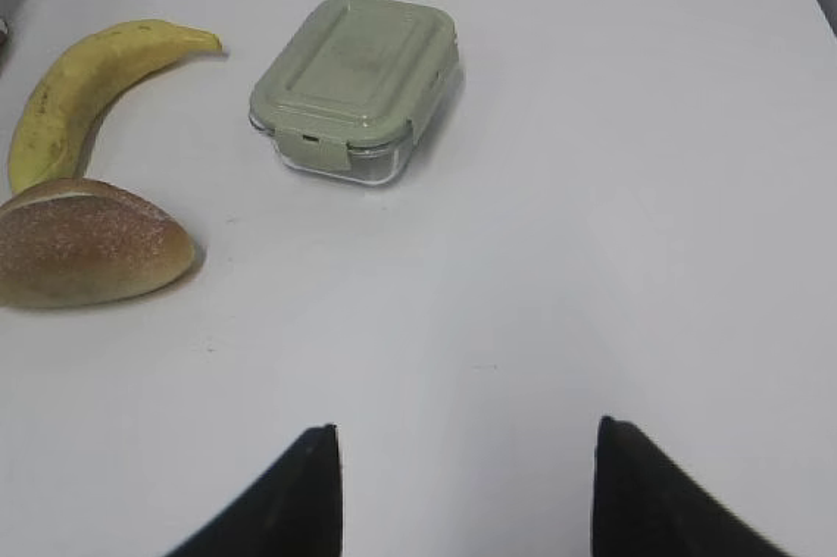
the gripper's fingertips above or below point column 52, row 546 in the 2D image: above
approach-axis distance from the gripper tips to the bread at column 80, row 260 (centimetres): 25.8
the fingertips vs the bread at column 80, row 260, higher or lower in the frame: lower
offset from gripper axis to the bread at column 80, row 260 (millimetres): 193 to the left; 51 down
